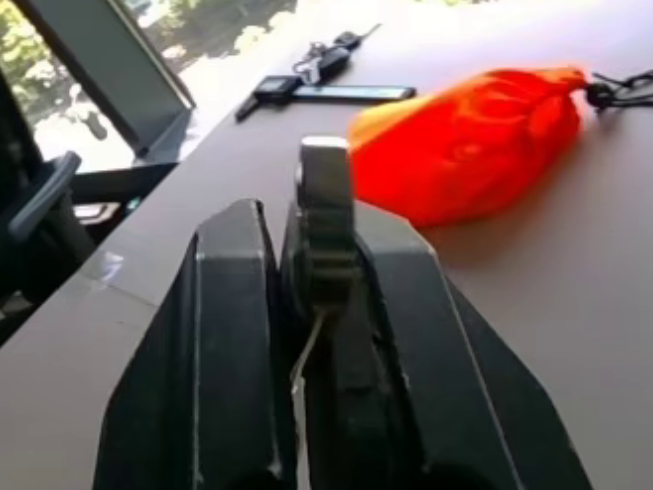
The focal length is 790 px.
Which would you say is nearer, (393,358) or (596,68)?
(393,358)

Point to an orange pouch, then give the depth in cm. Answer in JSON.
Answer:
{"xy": [469, 141], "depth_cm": 48.7}

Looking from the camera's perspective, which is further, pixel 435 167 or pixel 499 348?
pixel 435 167

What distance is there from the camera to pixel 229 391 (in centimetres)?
6.7

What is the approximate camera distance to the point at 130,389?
0.07 metres

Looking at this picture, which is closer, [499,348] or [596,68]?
[499,348]

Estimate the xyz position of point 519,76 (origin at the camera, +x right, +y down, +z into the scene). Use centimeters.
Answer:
(11.8, -10.4, 49.9)

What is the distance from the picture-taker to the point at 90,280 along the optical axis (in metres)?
0.77

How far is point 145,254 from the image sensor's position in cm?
75.0

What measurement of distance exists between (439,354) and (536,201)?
0.44 metres

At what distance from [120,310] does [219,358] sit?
2.154 feet

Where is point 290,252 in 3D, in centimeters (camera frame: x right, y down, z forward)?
(-0.3, 0.1, 7.9)

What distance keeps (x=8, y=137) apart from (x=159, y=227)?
1.390 feet

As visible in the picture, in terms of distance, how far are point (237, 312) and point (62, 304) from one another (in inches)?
29.09

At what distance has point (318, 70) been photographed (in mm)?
790

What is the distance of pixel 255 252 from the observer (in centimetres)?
8.2

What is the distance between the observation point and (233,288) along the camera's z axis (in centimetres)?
7.7

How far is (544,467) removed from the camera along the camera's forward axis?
0.217 ft
